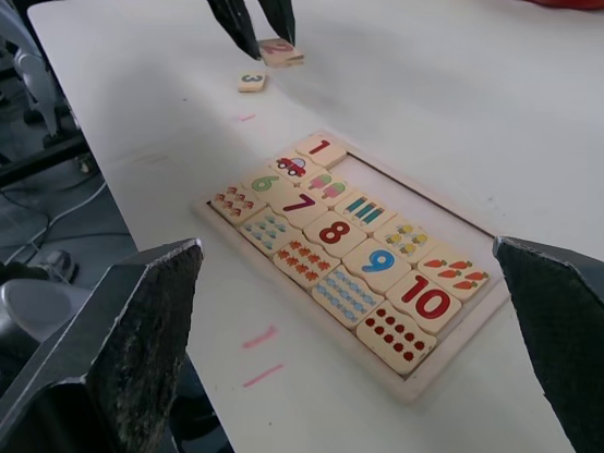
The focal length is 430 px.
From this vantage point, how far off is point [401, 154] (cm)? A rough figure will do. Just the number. 34
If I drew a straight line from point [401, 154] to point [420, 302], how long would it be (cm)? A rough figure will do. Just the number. 14
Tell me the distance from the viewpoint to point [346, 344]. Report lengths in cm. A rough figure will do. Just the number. 23
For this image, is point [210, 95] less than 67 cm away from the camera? yes
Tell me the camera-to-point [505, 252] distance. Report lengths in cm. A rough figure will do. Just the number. 10
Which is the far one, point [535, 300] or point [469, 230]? point [469, 230]
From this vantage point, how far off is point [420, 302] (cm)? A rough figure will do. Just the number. 24
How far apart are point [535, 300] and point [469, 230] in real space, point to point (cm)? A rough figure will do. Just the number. 20
